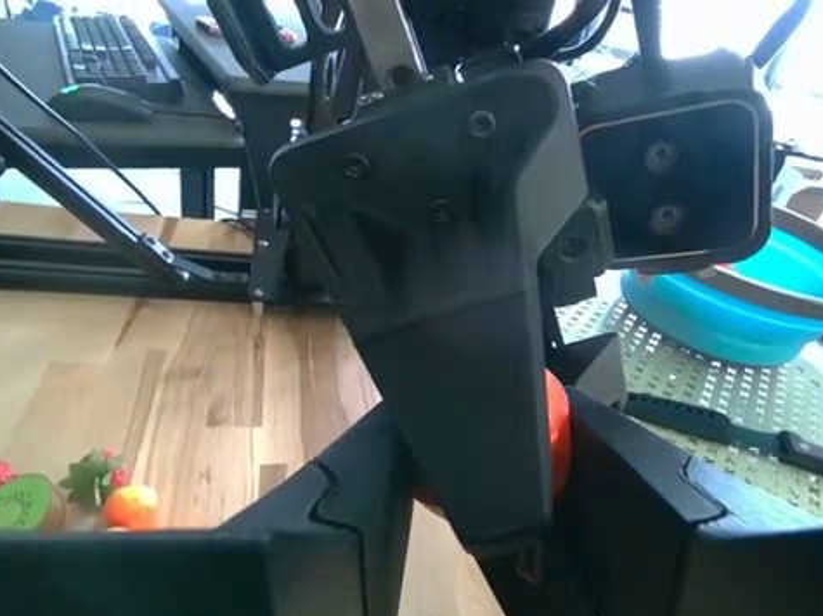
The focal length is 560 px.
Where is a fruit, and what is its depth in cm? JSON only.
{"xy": [132, 504], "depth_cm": 35.4}
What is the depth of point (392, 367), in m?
0.085
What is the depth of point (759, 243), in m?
0.154
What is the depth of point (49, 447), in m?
0.403
